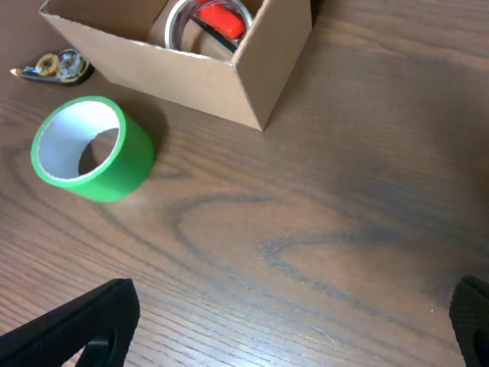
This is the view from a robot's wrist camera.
The distance from the camera to the box is 261 mm.
The camera is separated from the green roll by 316 mm.
A grasp on the green roll requires a jaw opening of about 98 mm.
